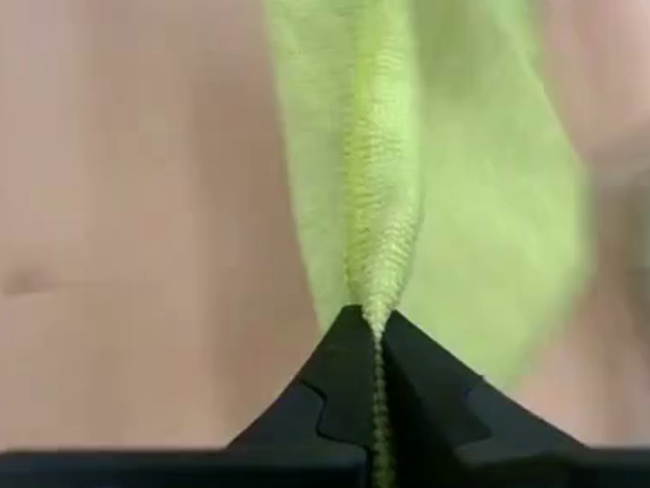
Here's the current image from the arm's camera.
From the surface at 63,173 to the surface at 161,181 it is 49 mm.
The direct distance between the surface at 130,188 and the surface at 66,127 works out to 46 mm.
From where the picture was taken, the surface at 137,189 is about 284 mm away.
